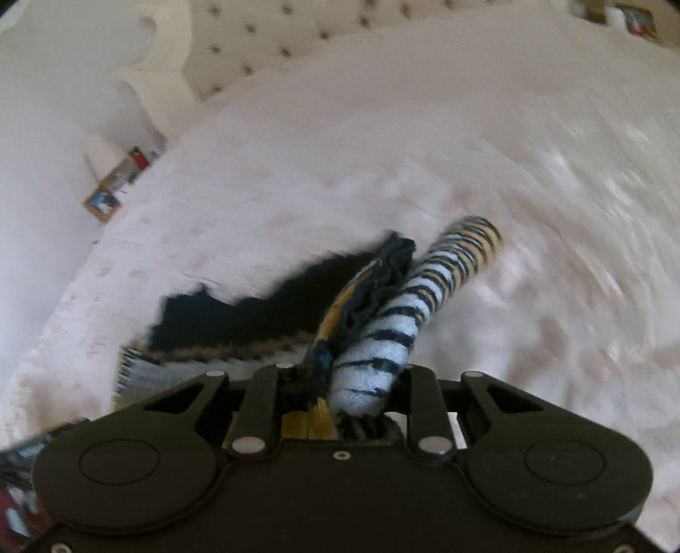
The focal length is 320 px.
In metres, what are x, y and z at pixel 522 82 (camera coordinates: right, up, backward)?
(0.272, 0.306, -0.359)

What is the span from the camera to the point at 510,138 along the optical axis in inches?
11.65

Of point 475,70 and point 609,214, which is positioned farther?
point 475,70

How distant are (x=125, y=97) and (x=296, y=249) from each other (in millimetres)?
1406

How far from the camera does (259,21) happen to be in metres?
0.81

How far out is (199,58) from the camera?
0.90m

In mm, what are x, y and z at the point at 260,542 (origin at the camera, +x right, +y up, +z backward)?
(-12, -38, -33)

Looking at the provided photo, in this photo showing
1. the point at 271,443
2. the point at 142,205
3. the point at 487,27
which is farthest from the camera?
the point at 142,205

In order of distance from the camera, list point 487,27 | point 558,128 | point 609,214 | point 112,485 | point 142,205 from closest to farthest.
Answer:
1. point 112,485
2. point 609,214
3. point 558,128
4. point 487,27
5. point 142,205

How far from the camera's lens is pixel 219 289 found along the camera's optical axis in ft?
1.09

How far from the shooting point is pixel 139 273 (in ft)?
1.50

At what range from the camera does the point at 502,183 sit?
0.849 ft

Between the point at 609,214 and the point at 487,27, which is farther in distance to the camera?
the point at 487,27

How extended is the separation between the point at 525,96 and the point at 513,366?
15.20 inches

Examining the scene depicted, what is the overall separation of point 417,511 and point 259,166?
0.54 m

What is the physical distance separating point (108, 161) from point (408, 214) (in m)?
1.53

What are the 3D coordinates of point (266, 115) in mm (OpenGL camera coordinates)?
(-188, 394, -663)

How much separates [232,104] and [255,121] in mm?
278

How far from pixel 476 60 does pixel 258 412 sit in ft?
2.10

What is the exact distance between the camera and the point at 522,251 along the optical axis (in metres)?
0.21

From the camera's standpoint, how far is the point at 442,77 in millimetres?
454

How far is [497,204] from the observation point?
250 millimetres

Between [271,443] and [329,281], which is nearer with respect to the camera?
[271,443]
